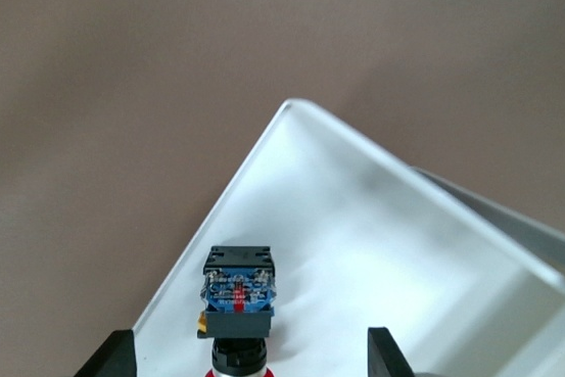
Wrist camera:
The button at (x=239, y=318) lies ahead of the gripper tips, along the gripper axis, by 3.0 centimeters.
